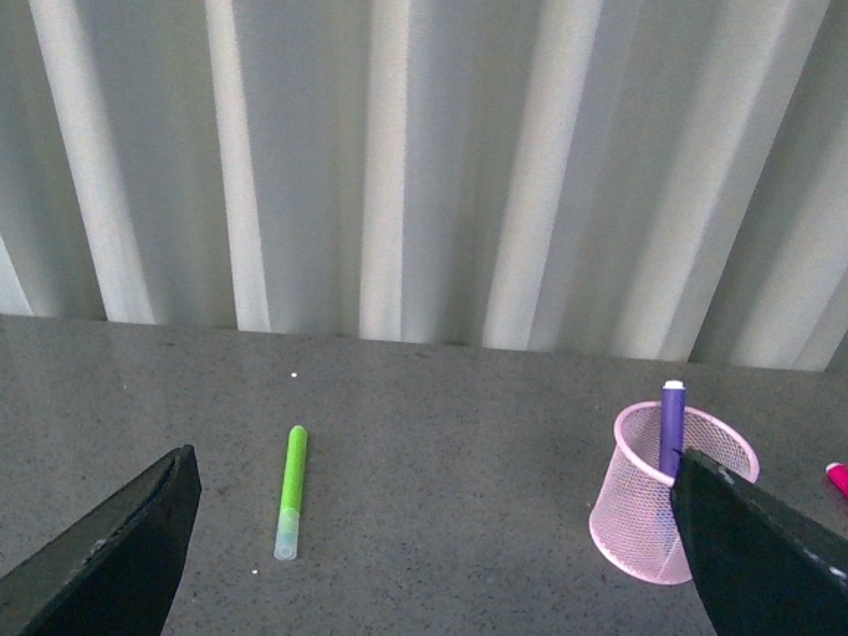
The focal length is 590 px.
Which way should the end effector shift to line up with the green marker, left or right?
left
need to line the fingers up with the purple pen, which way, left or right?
right
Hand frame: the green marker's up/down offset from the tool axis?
down 0.252 metres
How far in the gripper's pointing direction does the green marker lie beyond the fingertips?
0.241 metres
